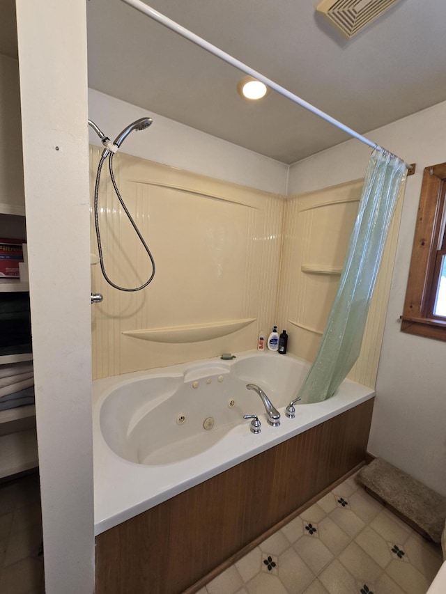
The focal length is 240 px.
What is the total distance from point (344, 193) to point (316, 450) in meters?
1.63

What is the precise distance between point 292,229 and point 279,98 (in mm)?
985

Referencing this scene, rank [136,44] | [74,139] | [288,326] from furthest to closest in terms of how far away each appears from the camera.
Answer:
[288,326] > [136,44] > [74,139]

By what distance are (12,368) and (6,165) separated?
2.81ft

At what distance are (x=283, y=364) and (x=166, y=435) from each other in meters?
1.03

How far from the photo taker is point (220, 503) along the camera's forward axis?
96cm

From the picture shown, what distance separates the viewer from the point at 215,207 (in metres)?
1.76

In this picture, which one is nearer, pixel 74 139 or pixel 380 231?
pixel 74 139

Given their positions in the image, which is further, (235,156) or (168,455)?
(235,156)

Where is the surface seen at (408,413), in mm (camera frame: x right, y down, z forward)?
(1090, 683, 1420)

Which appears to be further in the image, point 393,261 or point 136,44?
point 393,261

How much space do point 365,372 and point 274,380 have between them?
27.0 inches

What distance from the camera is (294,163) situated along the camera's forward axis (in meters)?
2.05

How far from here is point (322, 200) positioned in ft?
6.00

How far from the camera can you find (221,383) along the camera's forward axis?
70.5 inches

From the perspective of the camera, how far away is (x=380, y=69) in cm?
107

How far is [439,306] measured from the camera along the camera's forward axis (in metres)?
1.34

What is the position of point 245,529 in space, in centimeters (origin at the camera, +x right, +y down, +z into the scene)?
(10, 104, 108)

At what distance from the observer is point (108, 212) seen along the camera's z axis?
4.56ft

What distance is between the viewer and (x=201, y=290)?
5.88ft

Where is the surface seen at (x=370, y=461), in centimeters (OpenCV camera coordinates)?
(98, 109, 160)

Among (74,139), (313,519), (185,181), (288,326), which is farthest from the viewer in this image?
(288,326)

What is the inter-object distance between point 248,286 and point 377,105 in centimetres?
134
